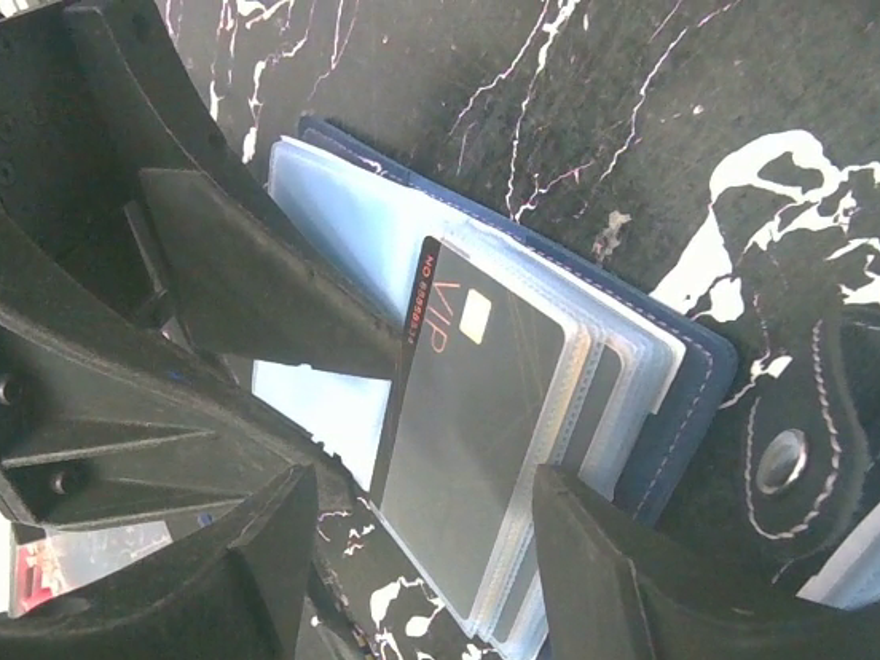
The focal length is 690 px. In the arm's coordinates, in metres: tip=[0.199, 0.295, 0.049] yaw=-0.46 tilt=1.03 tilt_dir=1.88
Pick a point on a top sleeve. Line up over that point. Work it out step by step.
Top sleeve: at (474, 415)
Where the gripper would land: (495, 457)
Offset right in the image ≈ -0.008 m
Offset up in the image ≈ 0.008 m
Image right, in the arm's axes = (cos(yaw), sin(yaw)) = (cos(-0.46), sin(-0.46)) = (0.896, -0.444)
Image up, in the arm's axes = (-sin(yaw), cos(yaw)) = (0.444, 0.896)
Move = offset right × image right + offset up × image up = -0.008 × (0.896, -0.444) + 0.008 × (0.444, 0.896) = (-0.004, 0.011) m
Target = tip + move = (0.199, 0.295) + (-0.004, 0.011) = (0.195, 0.306) m
Distance to move = √((-0.004)² + 0.011²) = 0.012 m
Lined up to begin with (within 0.02 m)? 0.012 < 0.02, so yes
